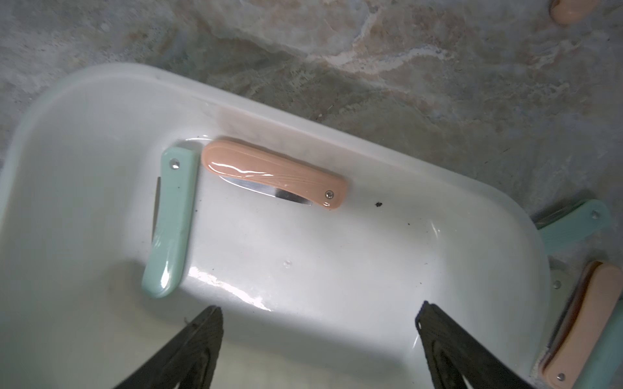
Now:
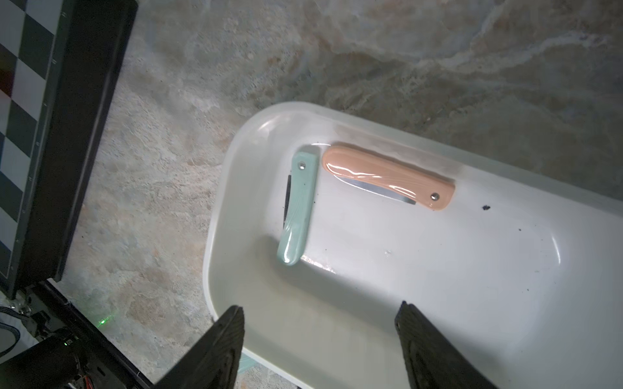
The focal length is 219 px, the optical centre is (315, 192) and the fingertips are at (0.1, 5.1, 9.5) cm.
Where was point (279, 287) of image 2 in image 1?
[149, 329]
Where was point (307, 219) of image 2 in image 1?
[186, 233]
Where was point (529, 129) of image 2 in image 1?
[407, 128]
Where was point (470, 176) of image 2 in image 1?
[362, 171]
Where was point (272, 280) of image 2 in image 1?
[140, 321]
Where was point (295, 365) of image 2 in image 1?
out of view
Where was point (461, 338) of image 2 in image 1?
[369, 348]
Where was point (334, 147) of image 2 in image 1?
[216, 142]
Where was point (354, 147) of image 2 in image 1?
[241, 142]
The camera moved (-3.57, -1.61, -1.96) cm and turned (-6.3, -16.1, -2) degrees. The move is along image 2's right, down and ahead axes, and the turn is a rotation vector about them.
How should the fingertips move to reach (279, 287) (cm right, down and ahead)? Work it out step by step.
In image 1: (149, 329)
Lens distortion: small
Without the rotation = (149, 329) rotated by (6.3, 16.1, 2) degrees = (233, 277)
Shift in x = 233 - 279 = -46 px
Pixels from centre = 233 - 315 = -82 px
Depth = (focal length * move right - pixels from centre * move ahead) / shift = (219 * (-3.57) - (-82) * (-1.96)) / (-46) = (-781.83 - 160.72) / (-46) = -942.55 / (-46) = 20.5 cm
Right of the camera ≈ -3.4 cm
Down from the camera ≈ 8.3 cm
From the fingertips = (right, down, depth) - fingertips = (-3.4, 8.3, 20.5) - (0.1, 5.1, 9.5) = (-3.5, 3.2, 11.0) cm
Between the fingers? no
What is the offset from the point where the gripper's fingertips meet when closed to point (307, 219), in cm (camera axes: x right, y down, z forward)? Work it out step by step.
In image 1: (186, 233)
Lens distortion: small
Without the rotation = (186, 233) rotated by (6.3, 16.1, 2) degrees = (259, 202)
Shift in x = 259 - 307 = -48 px
Pixels from centre = 259 - 315 = -56 px
Depth = (focal length * move right - pixels from centre * move ahead) / shift = (219 * (-3.57) - (-56) * (-1.96)) / (-48) = (-781.83 - 109.76) / (-48) = -891.59 / (-48) = 18.6 cm
Right of the camera = (x - centre x) * depth / focal length = (307 - 315) * 18.6 / 219 = -0.7 cm
Down from the camera = (y - centre y) * depth / focal length = (219 - 192) * 18.6 / 219 = 2.3 cm
From the fingertips = (right, down, depth) - fingertips = (-0.7, 2.3, 18.6) - (0.1, 5.1, 9.5) = (-0.8, -2.8, 9.1) cm
Between the fingers? no
